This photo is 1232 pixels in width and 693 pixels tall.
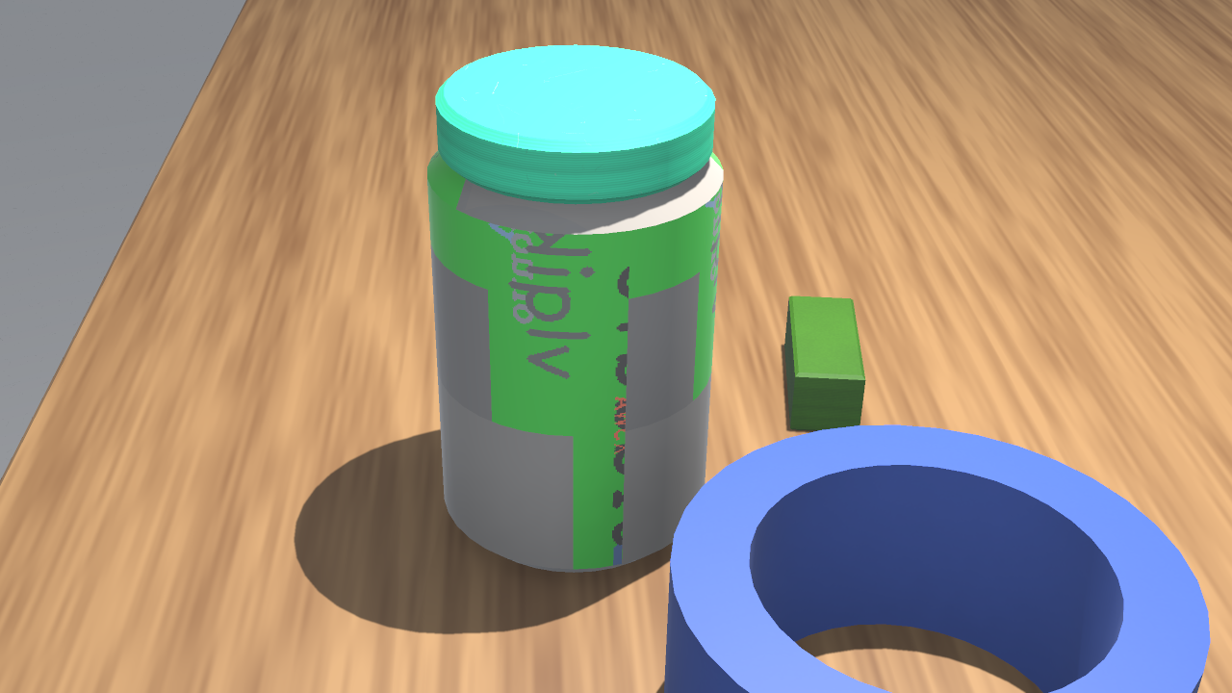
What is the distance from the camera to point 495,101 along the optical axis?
330mm

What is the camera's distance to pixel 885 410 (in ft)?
1.449

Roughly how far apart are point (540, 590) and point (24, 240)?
231.2cm

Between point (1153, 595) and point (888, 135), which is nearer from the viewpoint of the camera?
point (1153, 595)

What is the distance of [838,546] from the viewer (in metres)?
0.344

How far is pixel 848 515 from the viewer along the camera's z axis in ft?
1.114

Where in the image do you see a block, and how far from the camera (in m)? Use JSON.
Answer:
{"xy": [823, 364], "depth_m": 0.425}

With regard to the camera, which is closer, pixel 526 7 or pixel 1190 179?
pixel 1190 179

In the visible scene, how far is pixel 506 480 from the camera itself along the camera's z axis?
35.6 cm

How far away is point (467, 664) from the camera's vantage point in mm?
344

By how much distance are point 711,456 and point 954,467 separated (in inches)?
3.90

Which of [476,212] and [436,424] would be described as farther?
[436,424]

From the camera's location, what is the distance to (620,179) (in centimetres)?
31.6

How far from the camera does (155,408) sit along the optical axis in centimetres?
43.5

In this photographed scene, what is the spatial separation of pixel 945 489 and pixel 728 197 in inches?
9.98

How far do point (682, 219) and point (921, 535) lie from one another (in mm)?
94

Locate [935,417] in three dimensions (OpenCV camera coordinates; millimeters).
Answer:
(96, 21, 439)

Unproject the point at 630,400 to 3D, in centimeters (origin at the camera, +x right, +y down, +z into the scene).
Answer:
(0.4, 1.3, 34.3)
